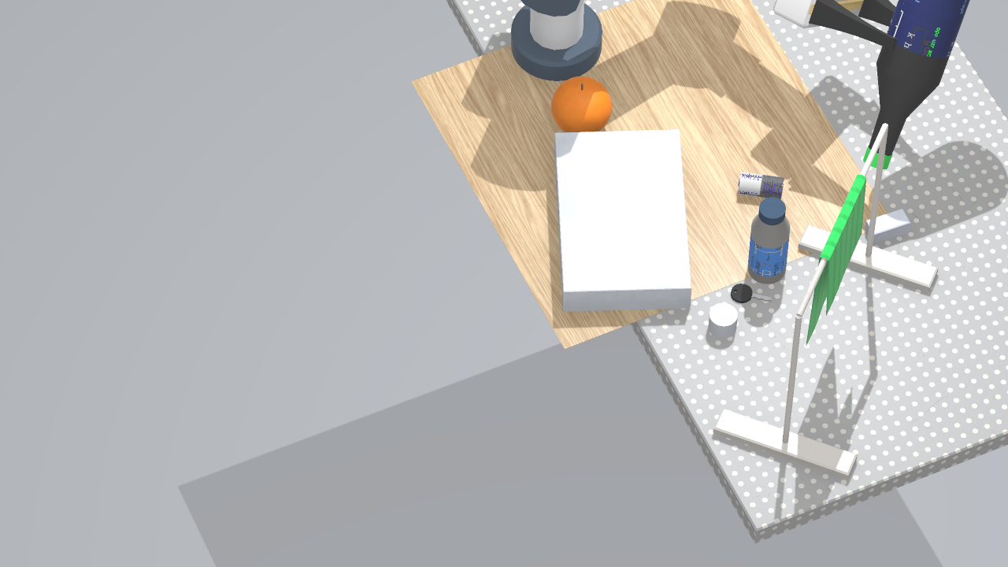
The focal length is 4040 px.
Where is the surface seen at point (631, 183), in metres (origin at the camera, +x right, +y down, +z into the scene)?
(0.147, -0.116, 4.668)

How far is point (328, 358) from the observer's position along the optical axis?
5715 millimetres

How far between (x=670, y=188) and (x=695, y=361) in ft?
0.714

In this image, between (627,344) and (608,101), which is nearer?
(608,101)

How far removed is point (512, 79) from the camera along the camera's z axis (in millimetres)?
4806

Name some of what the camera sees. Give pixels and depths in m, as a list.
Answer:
- bottle (913, 62): 4.563 m
- box (622, 220): 4.637 m

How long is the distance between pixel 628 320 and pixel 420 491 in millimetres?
1044

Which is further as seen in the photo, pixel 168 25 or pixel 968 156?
pixel 168 25

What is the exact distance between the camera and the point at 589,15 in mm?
4817

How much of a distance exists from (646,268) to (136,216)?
144.0cm

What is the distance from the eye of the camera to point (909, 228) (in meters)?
4.670

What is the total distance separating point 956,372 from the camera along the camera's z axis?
456.7 centimetres

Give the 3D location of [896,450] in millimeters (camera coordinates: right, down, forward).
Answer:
(438, 187, 4506)

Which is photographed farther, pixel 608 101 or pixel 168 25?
pixel 168 25

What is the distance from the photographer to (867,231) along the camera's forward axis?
183.88 inches

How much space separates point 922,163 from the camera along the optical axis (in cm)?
473.6

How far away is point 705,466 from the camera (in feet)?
18.415

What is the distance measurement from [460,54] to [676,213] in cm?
143.5
